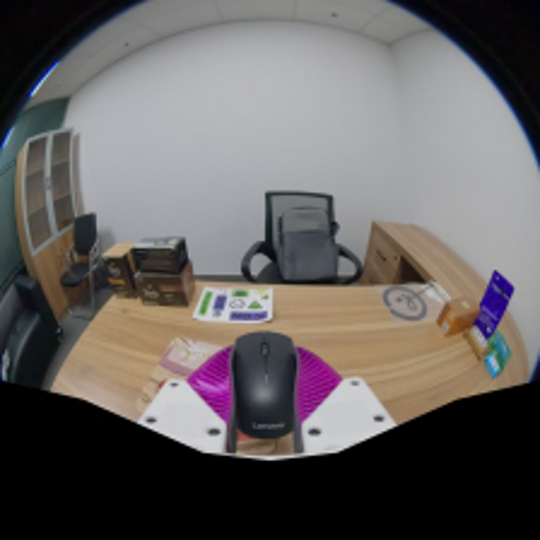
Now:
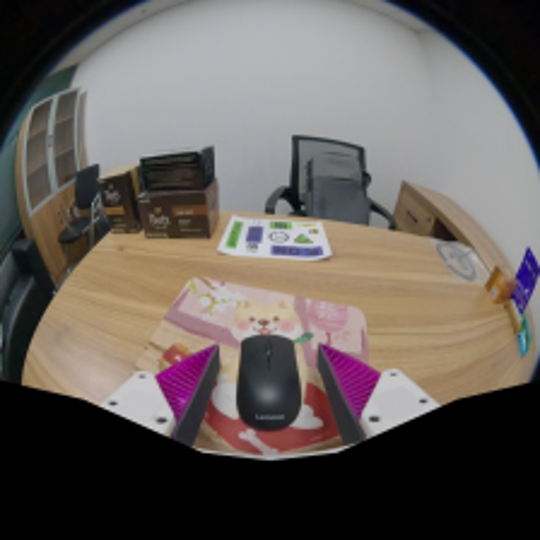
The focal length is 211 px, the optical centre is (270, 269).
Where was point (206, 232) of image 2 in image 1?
[184, 302]
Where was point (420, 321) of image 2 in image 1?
[340, 366]
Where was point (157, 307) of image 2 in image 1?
[154, 356]
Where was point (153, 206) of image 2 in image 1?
[145, 283]
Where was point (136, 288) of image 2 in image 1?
[138, 342]
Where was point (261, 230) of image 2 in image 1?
[225, 298]
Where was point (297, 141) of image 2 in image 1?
[270, 196]
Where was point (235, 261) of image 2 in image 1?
[204, 325]
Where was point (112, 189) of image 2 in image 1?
[113, 265]
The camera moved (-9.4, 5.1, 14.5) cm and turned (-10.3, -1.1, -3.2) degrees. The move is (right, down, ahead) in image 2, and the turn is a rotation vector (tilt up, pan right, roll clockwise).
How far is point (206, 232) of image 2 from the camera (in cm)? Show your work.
In image 1: (184, 302)
Lens distortion: too large to triangulate
Depth by eye ≈ 38.5 cm
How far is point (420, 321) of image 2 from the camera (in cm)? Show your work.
In image 1: (340, 366)
Lens distortion: too large to triangulate
Depth by eye ≈ 25.8 cm
